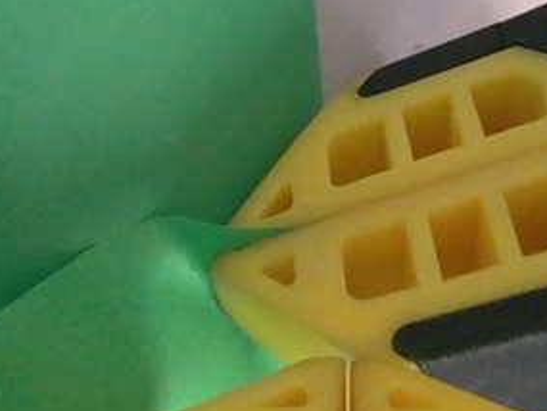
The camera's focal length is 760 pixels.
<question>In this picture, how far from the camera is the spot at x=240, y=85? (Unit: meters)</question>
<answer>It's 0.121 meters away.</answer>
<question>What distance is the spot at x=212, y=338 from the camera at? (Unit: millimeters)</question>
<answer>It's about 123 millimeters away.</answer>
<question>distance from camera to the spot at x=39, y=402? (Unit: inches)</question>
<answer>About 4.1 inches.</answer>
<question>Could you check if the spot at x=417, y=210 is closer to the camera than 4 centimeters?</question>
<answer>No.</answer>
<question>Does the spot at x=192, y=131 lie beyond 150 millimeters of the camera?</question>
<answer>No.</answer>
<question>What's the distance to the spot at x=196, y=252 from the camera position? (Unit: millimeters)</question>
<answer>It's 117 millimeters away.</answer>
